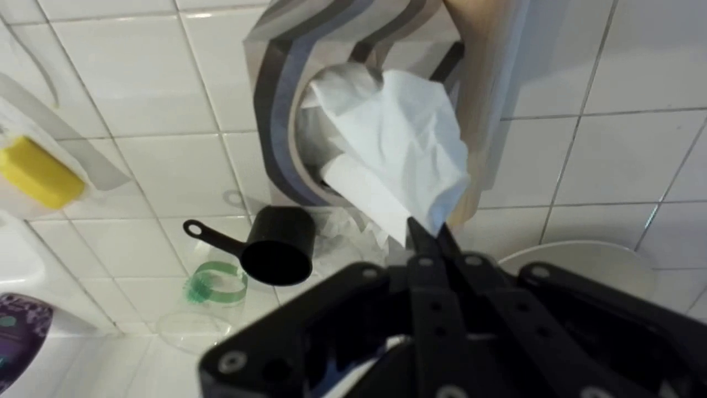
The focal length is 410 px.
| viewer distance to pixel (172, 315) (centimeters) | 61.5 |
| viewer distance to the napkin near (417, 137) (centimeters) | 15.6 |
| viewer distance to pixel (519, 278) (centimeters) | 12.1 |
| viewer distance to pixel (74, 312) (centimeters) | 61.8 |
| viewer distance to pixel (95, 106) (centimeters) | 38.3 |
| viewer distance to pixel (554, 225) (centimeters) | 46.0 |
